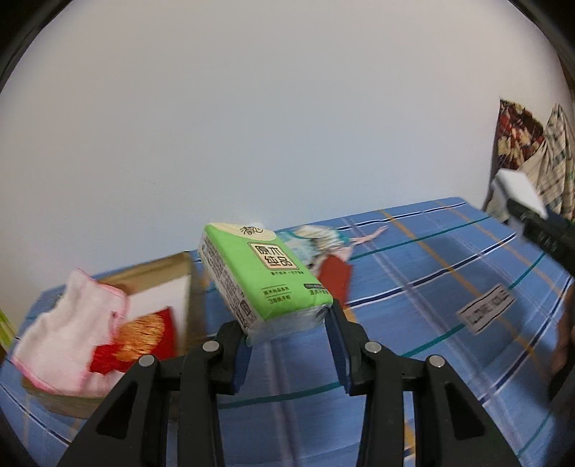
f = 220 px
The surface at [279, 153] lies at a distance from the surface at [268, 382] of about 30.4cm.
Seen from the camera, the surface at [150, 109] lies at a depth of 24.3cm.
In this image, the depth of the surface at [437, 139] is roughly 34.6cm.
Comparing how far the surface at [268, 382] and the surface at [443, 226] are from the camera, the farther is the surface at [443, 226].
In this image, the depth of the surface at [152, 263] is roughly 26.1cm.
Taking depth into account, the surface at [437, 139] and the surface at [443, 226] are 19.4cm apart.
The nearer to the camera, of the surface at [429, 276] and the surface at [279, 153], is the surface at [429, 276].
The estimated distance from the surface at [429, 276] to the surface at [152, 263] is 36.0cm.
